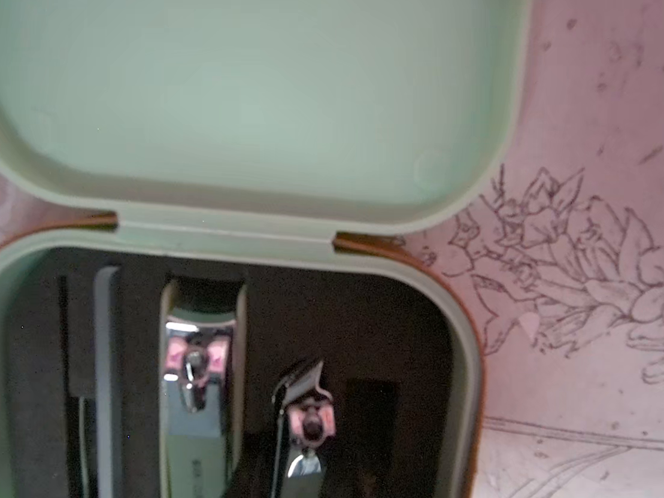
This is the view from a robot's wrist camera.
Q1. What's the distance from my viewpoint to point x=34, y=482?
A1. about 0.097 metres

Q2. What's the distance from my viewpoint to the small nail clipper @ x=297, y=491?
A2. about 0.098 metres

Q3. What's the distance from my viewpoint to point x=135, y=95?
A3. about 0.084 metres

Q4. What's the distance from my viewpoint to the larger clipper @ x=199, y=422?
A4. about 0.093 metres

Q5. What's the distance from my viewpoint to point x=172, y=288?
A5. about 0.088 metres

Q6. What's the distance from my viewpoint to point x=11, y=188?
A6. about 0.091 metres

